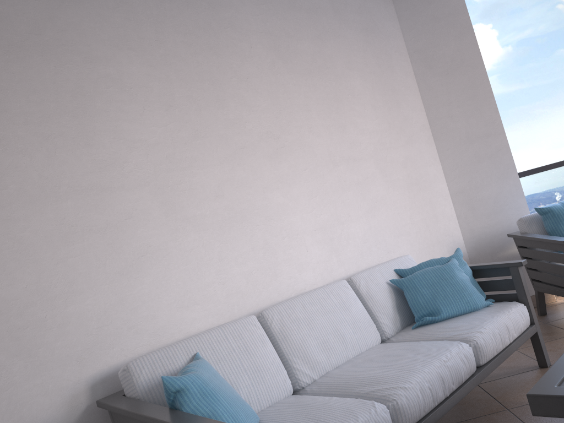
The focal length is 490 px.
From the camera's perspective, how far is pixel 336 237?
3.01 m

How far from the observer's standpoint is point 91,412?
73.0 inches

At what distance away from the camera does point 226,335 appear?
208 cm

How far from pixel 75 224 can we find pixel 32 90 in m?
0.57

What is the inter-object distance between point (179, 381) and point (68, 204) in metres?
0.89

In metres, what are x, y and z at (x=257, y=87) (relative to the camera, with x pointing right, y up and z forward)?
(-0.14, 0.73, 2.85)

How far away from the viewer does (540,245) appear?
3407 millimetres

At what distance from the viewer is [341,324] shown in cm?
245

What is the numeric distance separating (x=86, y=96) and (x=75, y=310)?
924 millimetres

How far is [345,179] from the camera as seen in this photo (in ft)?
10.5

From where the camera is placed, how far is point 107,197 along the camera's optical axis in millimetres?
2095

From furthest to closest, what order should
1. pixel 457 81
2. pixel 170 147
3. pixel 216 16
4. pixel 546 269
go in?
pixel 457 81 > pixel 546 269 > pixel 216 16 > pixel 170 147

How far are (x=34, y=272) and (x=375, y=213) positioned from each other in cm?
217

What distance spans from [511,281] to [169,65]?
87.4 inches

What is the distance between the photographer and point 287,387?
2.10 meters

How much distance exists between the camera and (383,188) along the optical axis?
345 centimetres

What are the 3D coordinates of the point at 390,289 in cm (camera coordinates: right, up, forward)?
(62, -45, 280)

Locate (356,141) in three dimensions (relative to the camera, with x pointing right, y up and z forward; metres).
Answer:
(0.51, 0.48, 3.37)

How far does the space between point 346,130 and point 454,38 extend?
1.60m

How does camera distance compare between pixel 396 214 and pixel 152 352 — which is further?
pixel 396 214

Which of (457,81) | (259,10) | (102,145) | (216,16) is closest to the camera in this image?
(102,145)

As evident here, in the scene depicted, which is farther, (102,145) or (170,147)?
(170,147)

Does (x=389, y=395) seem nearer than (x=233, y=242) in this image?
Yes
